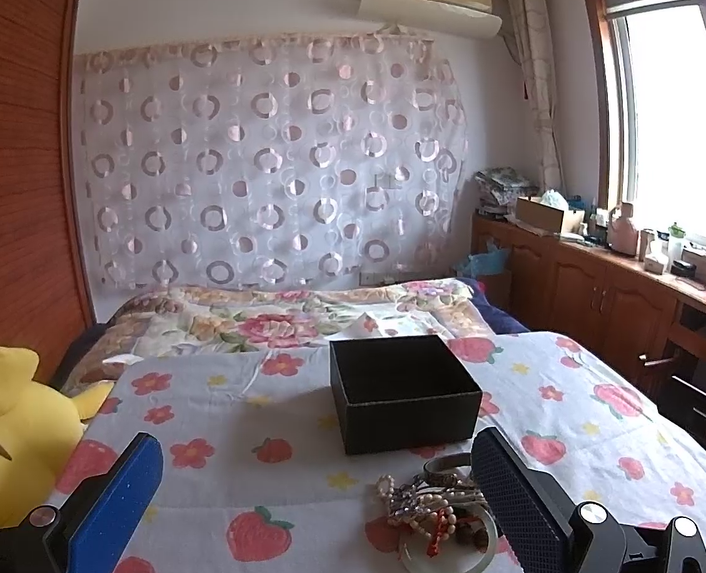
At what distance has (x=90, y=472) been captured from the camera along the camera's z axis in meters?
0.266

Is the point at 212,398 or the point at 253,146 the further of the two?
the point at 253,146

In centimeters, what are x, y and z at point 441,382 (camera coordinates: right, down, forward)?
(10.1, 10.6, 41.9)

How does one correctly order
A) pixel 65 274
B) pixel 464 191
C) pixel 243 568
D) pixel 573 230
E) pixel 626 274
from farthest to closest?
pixel 464 191 → pixel 573 230 → pixel 626 274 → pixel 65 274 → pixel 243 568

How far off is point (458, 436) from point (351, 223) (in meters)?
1.997

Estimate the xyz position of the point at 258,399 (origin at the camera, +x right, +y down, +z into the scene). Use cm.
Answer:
(-10.4, 12.5, 40.5)

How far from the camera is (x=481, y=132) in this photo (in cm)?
226.9

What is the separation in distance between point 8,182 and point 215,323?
0.812 metres

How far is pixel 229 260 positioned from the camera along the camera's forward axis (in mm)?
2154

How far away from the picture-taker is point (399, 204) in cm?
227.0

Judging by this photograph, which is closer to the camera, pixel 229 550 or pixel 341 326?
pixel 229 550

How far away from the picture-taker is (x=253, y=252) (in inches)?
85.68

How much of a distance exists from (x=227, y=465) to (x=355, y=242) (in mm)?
2048

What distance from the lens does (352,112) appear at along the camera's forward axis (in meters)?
2.060

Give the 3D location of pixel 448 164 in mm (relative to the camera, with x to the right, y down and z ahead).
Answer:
(598, -759, 2257)

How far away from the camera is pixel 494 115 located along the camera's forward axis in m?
2.255

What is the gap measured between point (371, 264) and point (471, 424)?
2041mm

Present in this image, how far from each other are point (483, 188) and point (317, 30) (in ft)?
4.569

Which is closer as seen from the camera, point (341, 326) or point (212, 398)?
point (212, 398)

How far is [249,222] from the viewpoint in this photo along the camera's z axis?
6.953ft

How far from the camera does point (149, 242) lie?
200.1cm

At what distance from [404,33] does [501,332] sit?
6.152ft

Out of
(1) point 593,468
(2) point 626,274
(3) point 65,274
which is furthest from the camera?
(2) point 626,274
